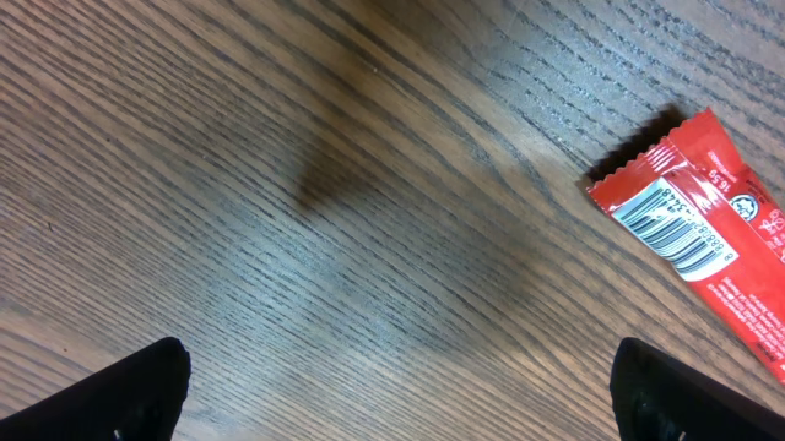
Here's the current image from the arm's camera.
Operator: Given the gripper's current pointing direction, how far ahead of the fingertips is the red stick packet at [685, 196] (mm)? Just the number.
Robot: 28
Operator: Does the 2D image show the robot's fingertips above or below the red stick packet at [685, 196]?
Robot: below
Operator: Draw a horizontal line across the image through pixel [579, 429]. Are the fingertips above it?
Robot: yes
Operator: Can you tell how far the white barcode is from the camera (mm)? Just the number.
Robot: 109
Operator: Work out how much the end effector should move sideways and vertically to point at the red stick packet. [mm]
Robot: right by 79, up by 32
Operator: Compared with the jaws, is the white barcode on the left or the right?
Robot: right
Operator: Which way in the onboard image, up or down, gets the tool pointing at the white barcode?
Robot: up
